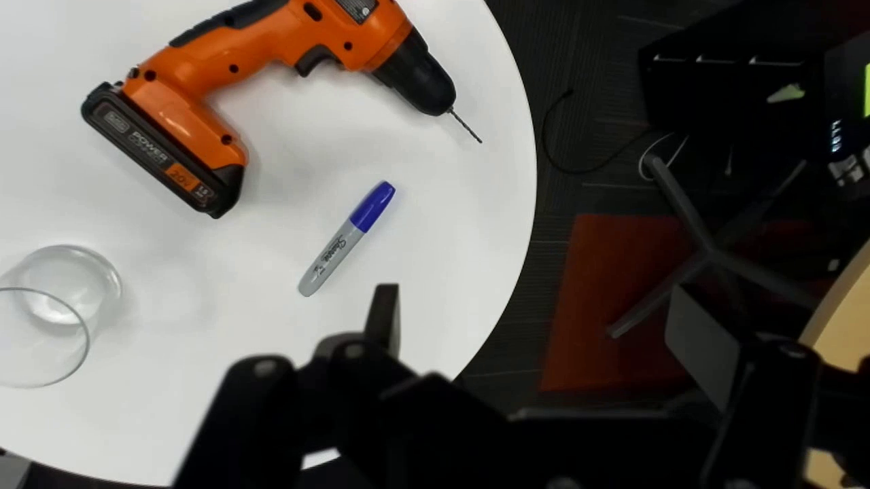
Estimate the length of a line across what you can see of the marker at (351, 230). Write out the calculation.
Real span ≈ 13.5 cm
Edge pixels: (299, 292), (391, 185)
Apparent span = √((391 - 299)² + (292 - 185)²) = 141 px
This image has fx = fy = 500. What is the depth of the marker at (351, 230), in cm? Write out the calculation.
Distance = focal length × real span / apparent span = 500 × 13.5 / 141 = 47.9 cm
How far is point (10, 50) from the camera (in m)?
0.359
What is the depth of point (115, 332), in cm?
45.2
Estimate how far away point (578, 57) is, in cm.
133.2
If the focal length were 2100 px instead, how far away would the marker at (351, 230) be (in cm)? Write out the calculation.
Distance = focal length × real span / apparent span = 2100 × 13.5 / 141 = 201.1 cm
